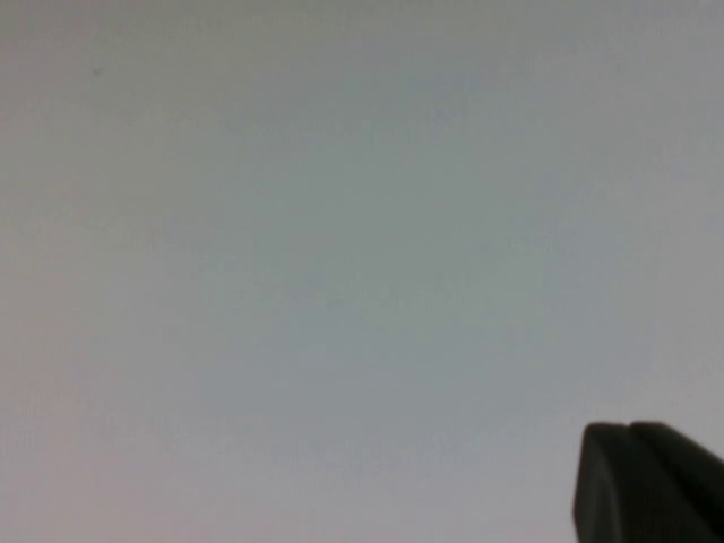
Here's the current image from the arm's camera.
How far off is the spot at pixel <109, 377> from whoever took this picture? Roughly is fine. -> 370 millimeters
How far is the spot at pixel <471, 125> from me, looking through this camera? Roughly is fine. -> 354 millimeters
What's the distance to the spot at pixel <174, 215> from the camera position? Roughly is fine. -> 367 millimeters
i need the depth for the spot at pixel <45, 149>
Roughly is fine. -> 372 millimeters
For this image, determine the depth of the spot at pixel <143, 77>. Roughly is fine. -> 368 millimeters
the depth at the spot at pixel <690, 144>? Roughly is fine. -> 347 millimeters
How far is the spot at pixel <353, 496> from me, looking through this camera? Roughly is fine. -> 358 millimeters
